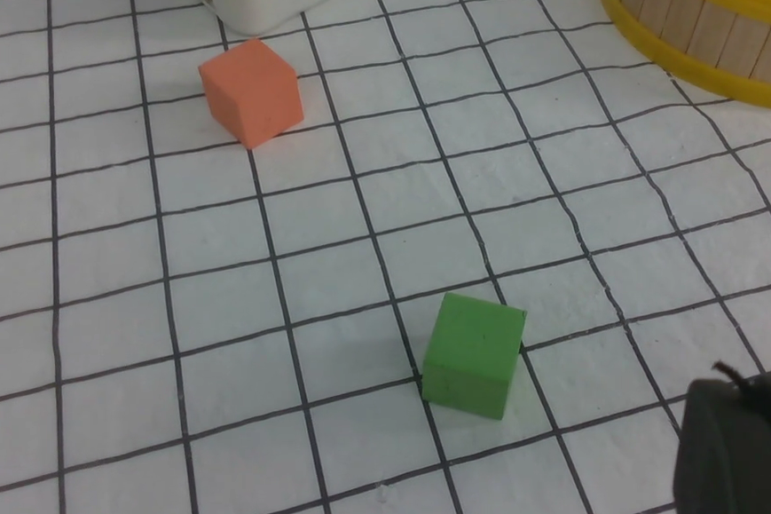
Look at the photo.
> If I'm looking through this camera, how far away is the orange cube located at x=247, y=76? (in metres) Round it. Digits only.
0.43
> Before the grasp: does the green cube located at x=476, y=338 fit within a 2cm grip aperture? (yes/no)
No.
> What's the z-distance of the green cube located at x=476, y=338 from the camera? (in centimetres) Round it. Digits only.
33
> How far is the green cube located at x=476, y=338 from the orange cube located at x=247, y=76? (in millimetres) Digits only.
198
